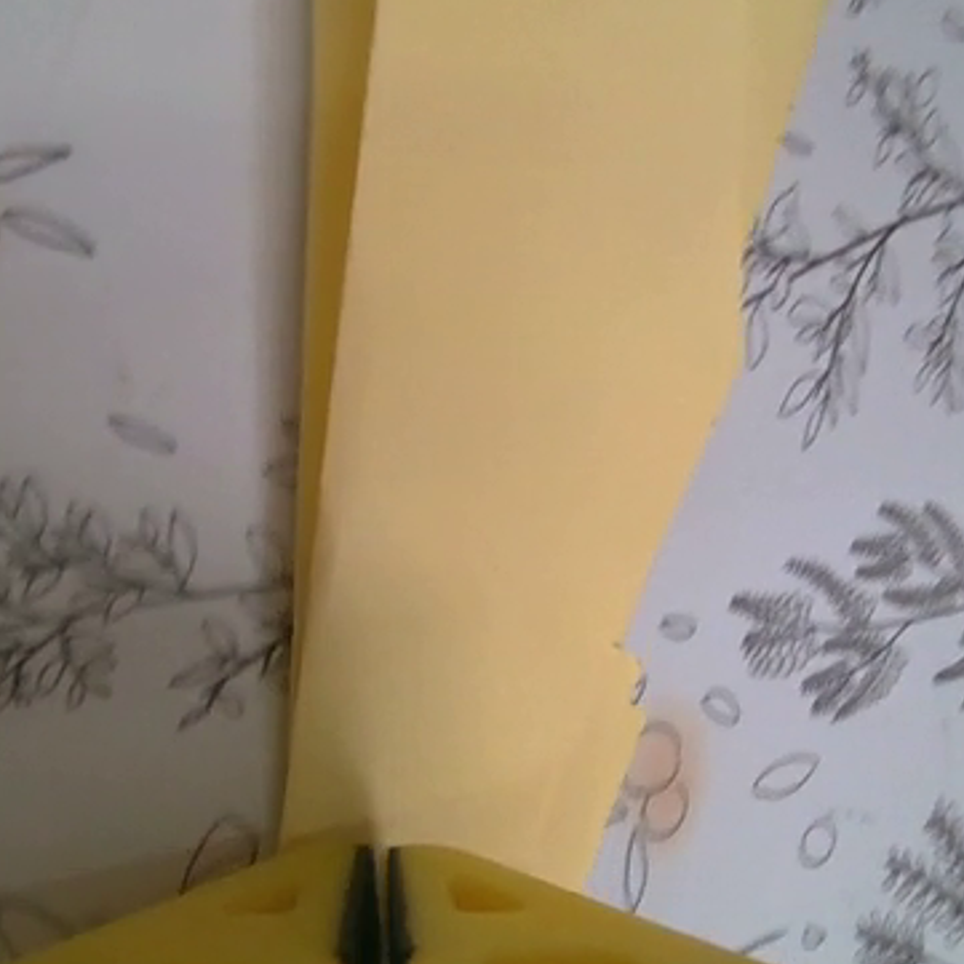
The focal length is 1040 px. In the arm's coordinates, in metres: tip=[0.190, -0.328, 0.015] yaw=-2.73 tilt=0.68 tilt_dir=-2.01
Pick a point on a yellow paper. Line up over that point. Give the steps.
Yellow paper: pixel (588, 68)
Going straight down, the gripper lands at: (362, 880)
Gap right in the image ≈ 0.025 m
Gap up in the image ≈ 0.077 m
Image right, in the arm's axes = (cos(yaw), sin(yaw)) = (cos(-2.73), sin(-2.73)) = (-0.916, -0.400)
Image up, in the arm's axes = (-sin(yaw), cos(yaw)) = (0.400, -0.916)
Move = gap right · image right + gap up · image up = 0.025 · (-0.916, -0.400) + 0.077 · (0.400, -0.916) = (0.008, -0.081) m
Target = tip + move = (0.190, -0.328) + (0.008, -0.081) = (0.198, -0.409) m
Length of the move = √(0.008² + (-0.081)²) = 0.081 m
Already lined up (within 0.02 m)? 0.081 ≥ 0.02, so no
